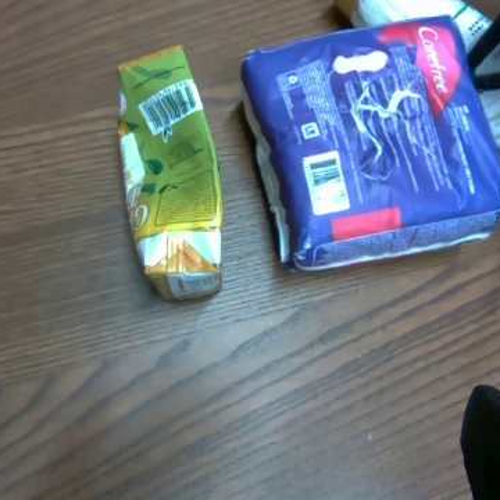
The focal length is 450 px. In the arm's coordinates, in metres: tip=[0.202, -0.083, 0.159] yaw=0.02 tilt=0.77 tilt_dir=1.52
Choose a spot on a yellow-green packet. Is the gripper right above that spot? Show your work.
Yellow-green packet: at (168, 152)
Going straight down, the gripper lands at: (197, 399)
Error right in the picture ~ -0.019 m
Error up in the picture ~ 0.130 m
Picture right, in the arm's axes = (cos(yaw), sin(yaw)) = (cos(0.02), sin(0.02)) = (1.000, 0.020)
Picture up, in the arm's axes = (-sin(yaw), cos(yaw)) = (-0.020, 1.000)
Move = error right * picture right + error up * picture up = -0.019 * (1.000, 0.020) + 0.130 * (-0.020, 1.000) = (-0.022, 0.130) m
Goal = tip + move = (0.202, -0.083) + (-0.022, 0.130) = (0.180, 0.047) m
Length of the move = sqrt((-0.022)**2 + 0.130**2) = 0.132 m
Lined up (within 0.02 m)? 0.132 >= 0.02, so no
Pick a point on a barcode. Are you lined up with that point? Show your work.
Barcode: at (175, 103)
Going straight down, the gripper lands at: (197, 399)
Error right in the picture ~ -0.016 m
Error up in the picture ~ 0.152 m
Picture right, in the arm's axes = (cos(yaw), sin(yaw)) = (cos(0.02), sin(0.02)) = (1.000, 0.020)
Picture up, in the arm's axes = (-sin(yaw), cos(yaw)) = (-0.020, 1.000)
Move = error right * picture right + error up * picture up = -0.016 * (1.000, 0.020) + 0.152 * (-0.020, 1.000) = (-0.019, 0.152) m
Goal = tip + move = (0.202, -0.083) + (-0.019, 0.152) = (0.183, 0.069) m
Length of the move = sqrt((-0.019)**2 + 0.152**2) = 0.153 m
Lined up (within 0.02 m)? 0.153 >= 0.02, so no
